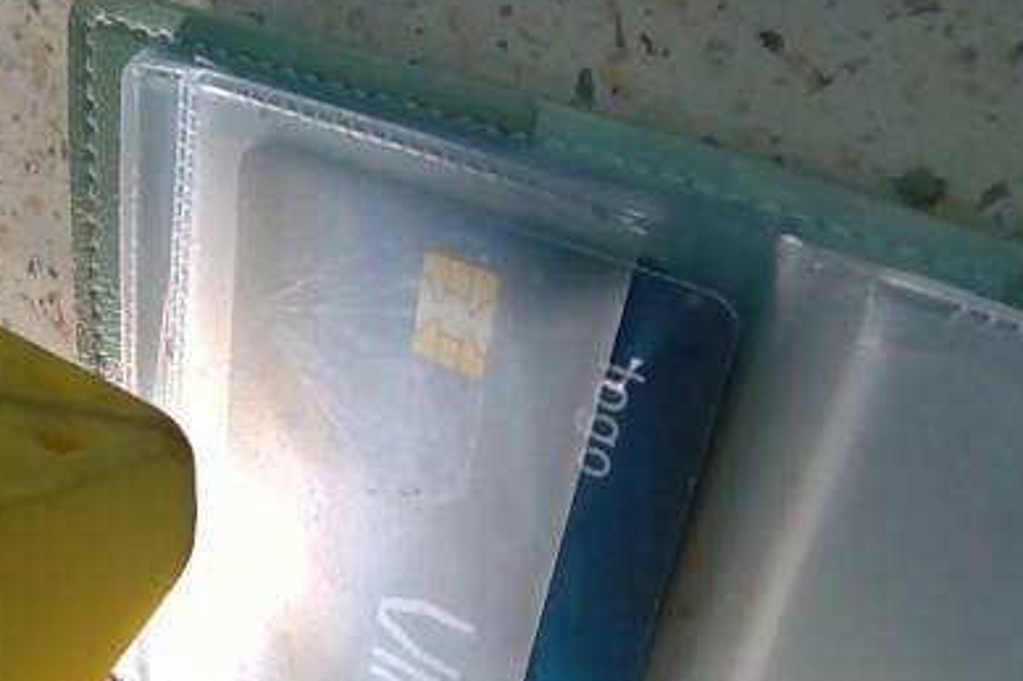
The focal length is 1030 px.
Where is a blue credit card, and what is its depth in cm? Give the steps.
Location: (611, 616)
Edge pixels: (547, 599), (653, 629)
Size in the image = √((653 − 547)² + (629 − 599)²) = 110 px
Real size ≈ 1.1 cm
Depth = focal length × real size ÷ size in the image = 1030 × 1.1 ÷ 110 = 10.3 cm
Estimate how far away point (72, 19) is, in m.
0.13
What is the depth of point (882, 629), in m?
0.09
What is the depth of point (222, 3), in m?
0.11
